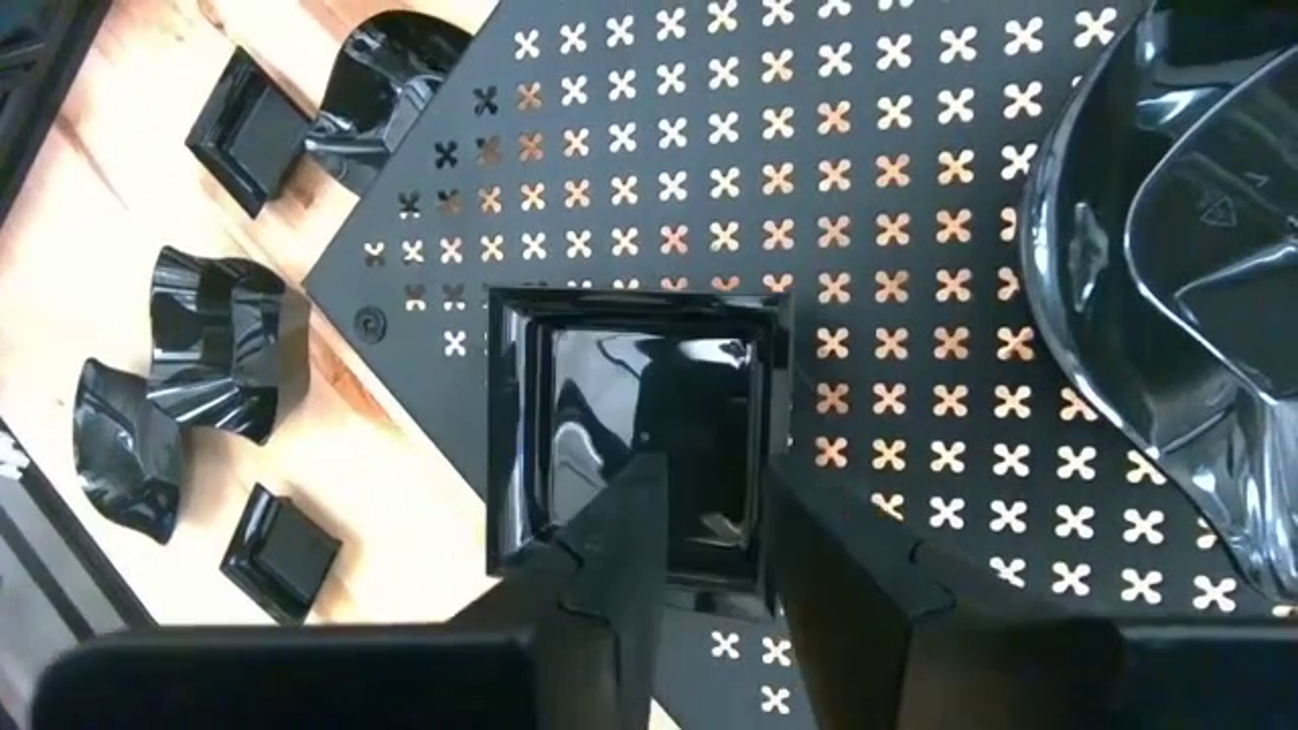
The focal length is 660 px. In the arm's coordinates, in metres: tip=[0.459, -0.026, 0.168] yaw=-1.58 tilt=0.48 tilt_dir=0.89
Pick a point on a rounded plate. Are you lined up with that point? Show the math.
Rounded plate: at (1189, 284)
Where the gripper would land: (764, 449)
Offset right in the image ≈ 0.072 m
Offset up in the image ≈ 0.033 m
Image right, in the arm's axes = (cos(yaw), sin(yaw)) = (cos(-1.58), sin(-1.58)) = (-0.009, -1.000)
Image up, in the arm's axes = (-sin(yaw), cos(yaw)) = (1.000, -0.009)
Move = offset right × image right + offset up × image up = 0.072 × (-0.009, -1.000) + 0.033 × (1.000, -0.009) = (0.032, -0.072) m
Target = tip + move = (0.459, -0.026) + (0.032, -0.072) = (0.491, -0.098) m
Distance to move = √(0.032² + (-0.072)²) = 0.079 m
Lined up (within 0.02 m)? 0.079 ≥ 0.02, so no
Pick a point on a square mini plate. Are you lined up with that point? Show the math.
Square mini plate: at (633, 439)
Where the gripper would land: (764, 449)
Offset right in the image ≈ -0.029 m
Offset up in the image ≈ 0.001 m
Image right, in the arm's axes = (cos(yaw), sin(yaw)) = (cos(-1.58), sin(-1.58)) = (-0.009, -1.000)
Image up, in the arm's axes = (-sin(yaw), cos(yaw)) = (1.000, -0.009)
Move = offset right × image right + offset up × image up = -0.029 × (-0.009, -1.000) + 0.001 × (1.000, -0.009) = (0.001, 0.029) m
Target = tip + move = (0.459, -0.026) + (0.001, 0.029) = (0.460, 0.003) m
Distance to move = √(0.001² + 0.029²) = 0.029 m
Lined up (within 0.02 m)? 0.029 ≥ 0.02, so no
